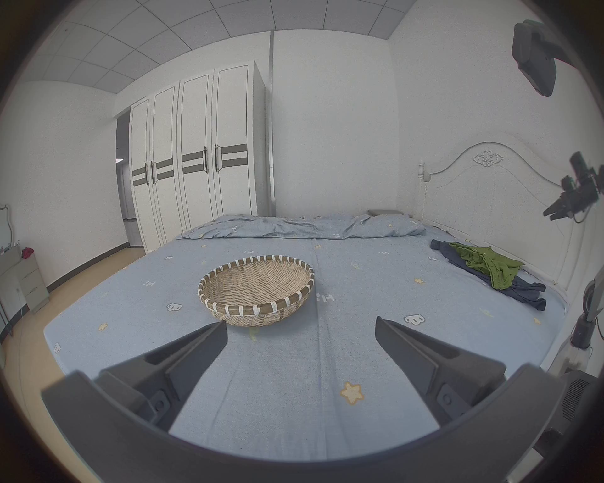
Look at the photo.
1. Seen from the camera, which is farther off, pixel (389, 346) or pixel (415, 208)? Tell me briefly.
Pixel (415, 208), I'd say.
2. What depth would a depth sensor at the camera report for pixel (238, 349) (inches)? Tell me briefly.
It's 10.4 in away.
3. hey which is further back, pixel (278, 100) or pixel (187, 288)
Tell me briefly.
Pixel (278, 100), I'd say.
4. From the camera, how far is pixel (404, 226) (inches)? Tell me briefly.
Roughly 37.1 in.
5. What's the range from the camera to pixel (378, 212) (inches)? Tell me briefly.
Roughly 67.0 in.
